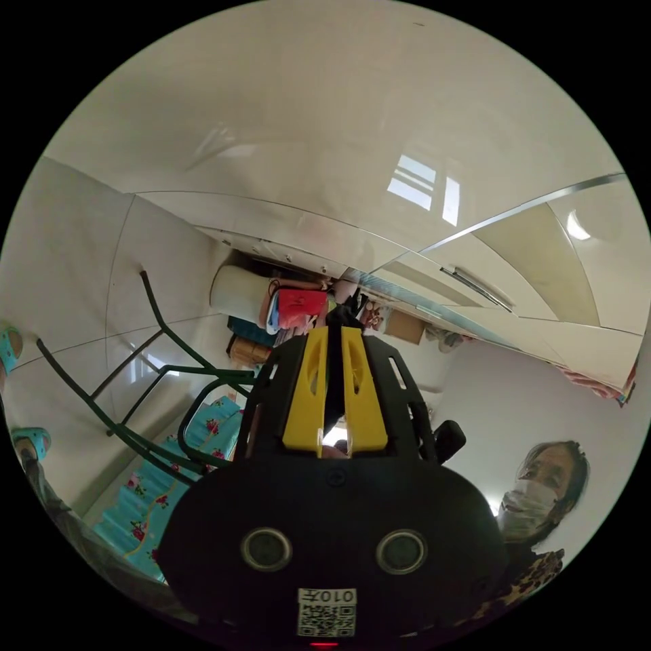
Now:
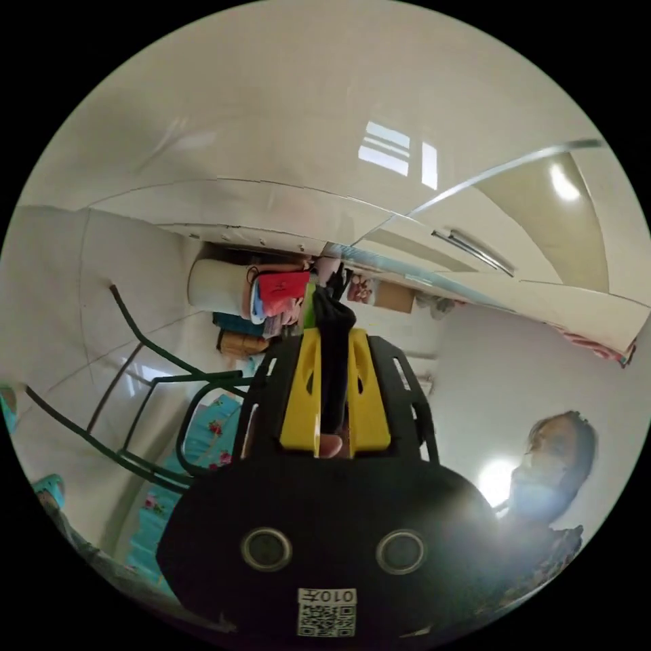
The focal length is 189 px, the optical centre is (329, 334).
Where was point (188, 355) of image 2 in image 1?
[201, 352]
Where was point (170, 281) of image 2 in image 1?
[195, 279]
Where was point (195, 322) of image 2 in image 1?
[211, 323]
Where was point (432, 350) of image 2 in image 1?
[438, 383]
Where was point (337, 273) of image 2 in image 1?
[353, 297]
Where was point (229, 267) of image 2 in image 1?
[253, 277]
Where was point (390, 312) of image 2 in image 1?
[399, 341]
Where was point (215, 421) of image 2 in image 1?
[213, 420]
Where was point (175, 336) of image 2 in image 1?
[190, 332]
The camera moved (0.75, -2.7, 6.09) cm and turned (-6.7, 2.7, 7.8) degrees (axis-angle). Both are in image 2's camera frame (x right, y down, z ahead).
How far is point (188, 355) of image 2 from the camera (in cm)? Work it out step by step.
In image 1: (201, 352)
Lens distortion: too large to triangulate
Estimated depth ≈ 153.5 cm
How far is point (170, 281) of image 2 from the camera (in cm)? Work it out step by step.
In image 1: (195, 279)
Lens distortion: too large to triangulate
Estimated depth ≈ 102.4 cm
